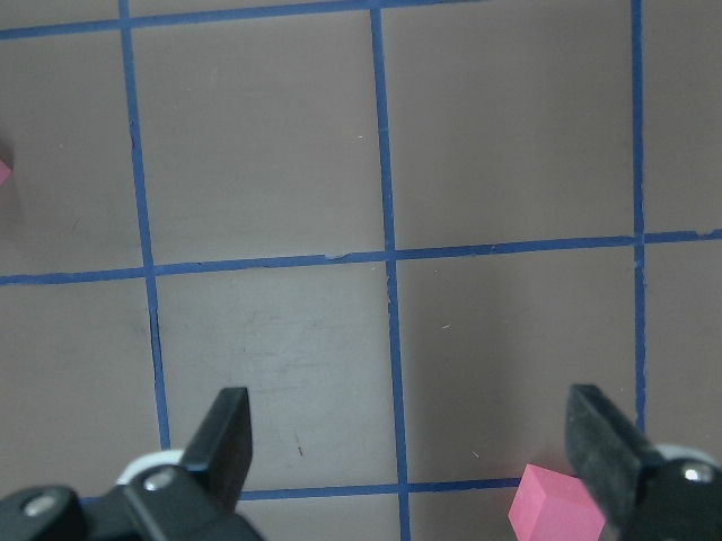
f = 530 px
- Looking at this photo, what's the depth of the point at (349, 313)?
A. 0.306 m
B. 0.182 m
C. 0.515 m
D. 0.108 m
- C
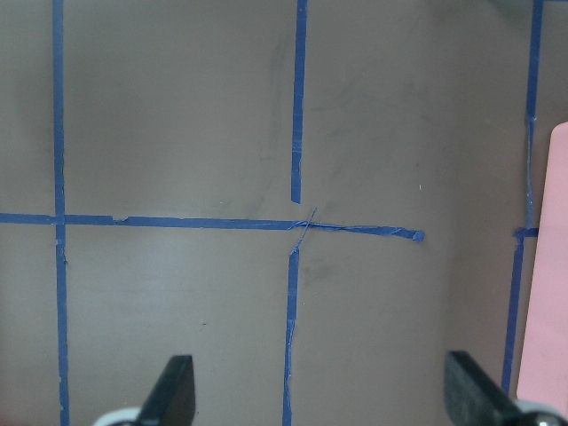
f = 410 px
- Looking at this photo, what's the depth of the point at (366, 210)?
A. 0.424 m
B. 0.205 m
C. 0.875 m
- A
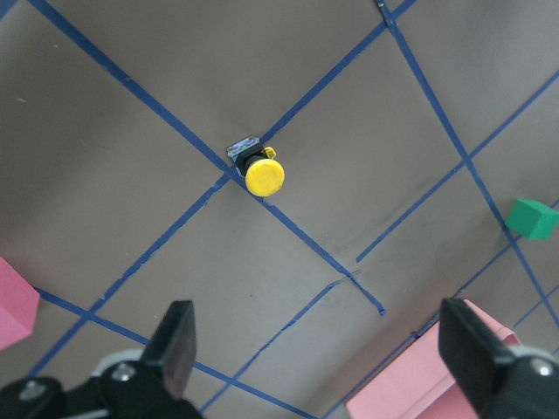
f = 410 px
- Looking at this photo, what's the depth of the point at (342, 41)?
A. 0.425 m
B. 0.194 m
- A
